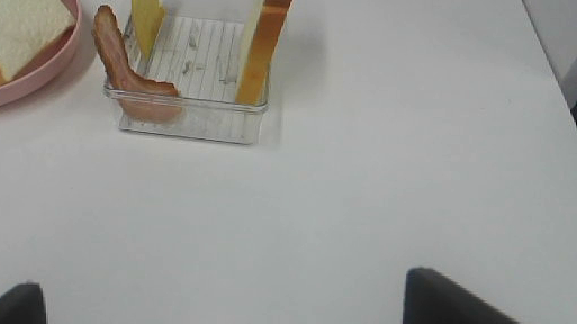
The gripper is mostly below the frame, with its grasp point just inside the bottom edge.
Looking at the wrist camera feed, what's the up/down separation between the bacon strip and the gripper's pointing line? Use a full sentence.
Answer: The up/down offset of the bacon strip from the tool axis, in the gripper's frame, is 16 mm up.
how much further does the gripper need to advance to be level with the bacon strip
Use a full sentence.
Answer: Measured along the approach axis, the fingertips are short of the bacon strip by 346 mm.
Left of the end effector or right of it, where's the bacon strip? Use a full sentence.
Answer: Aligning the TCP with the bacon strip requires a shift to the left.
